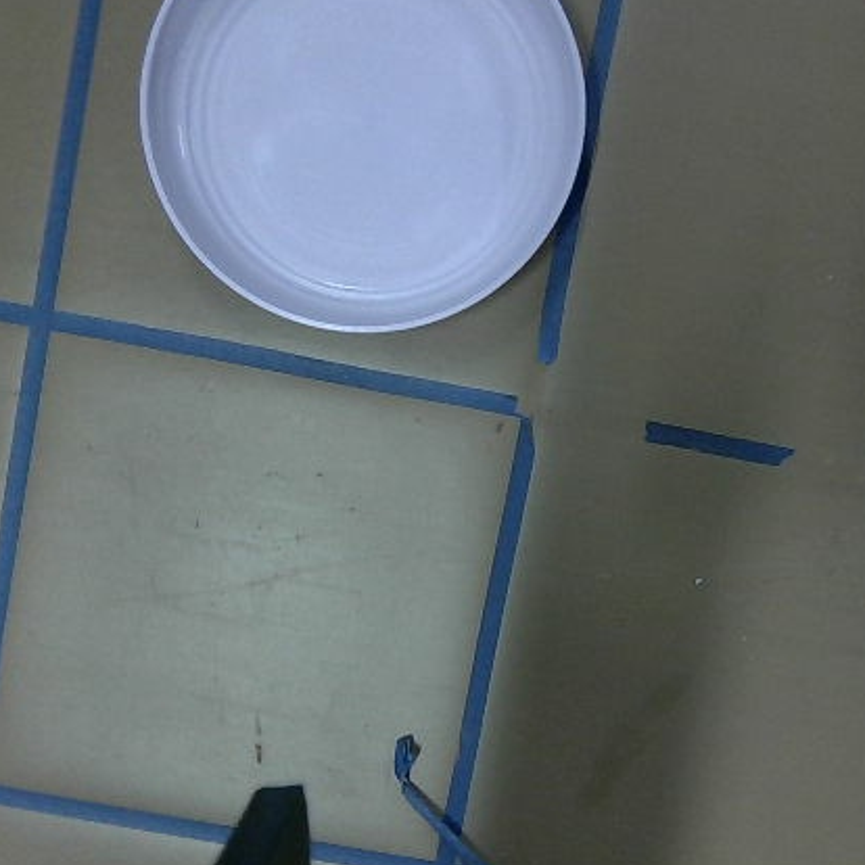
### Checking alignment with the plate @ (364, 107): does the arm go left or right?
Left.

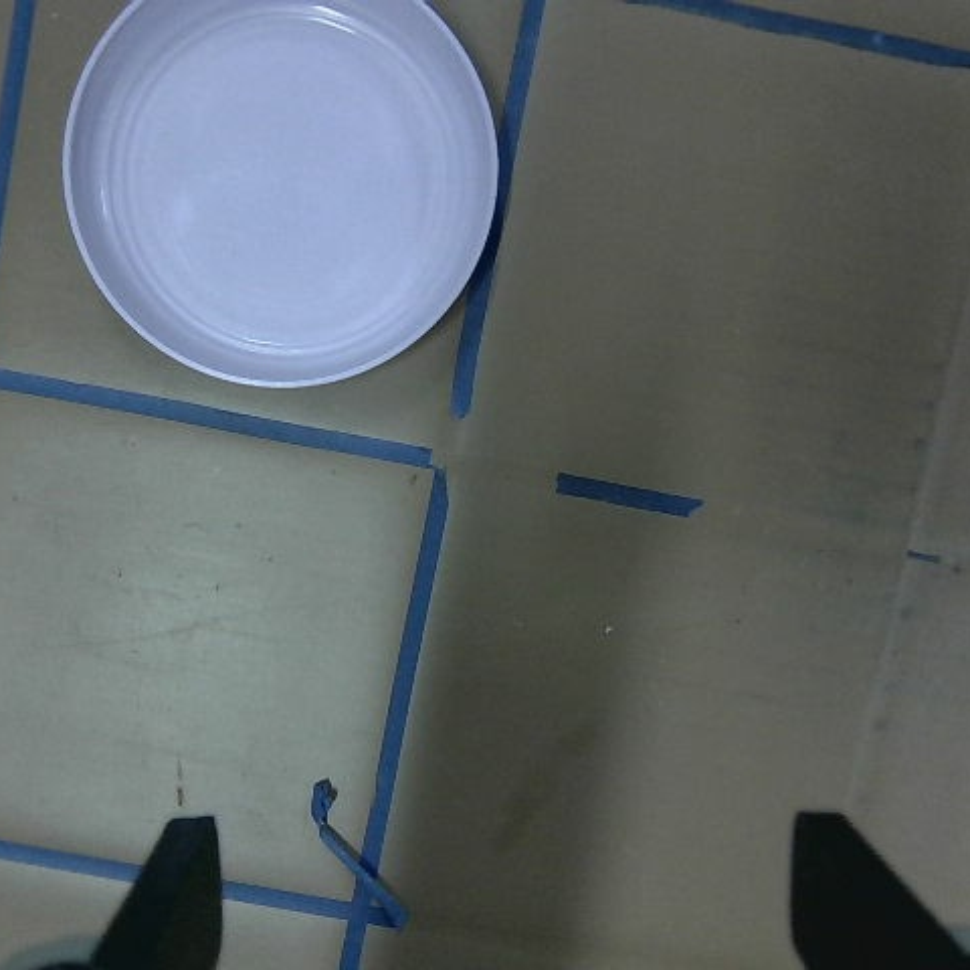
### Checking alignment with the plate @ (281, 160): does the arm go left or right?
Left.

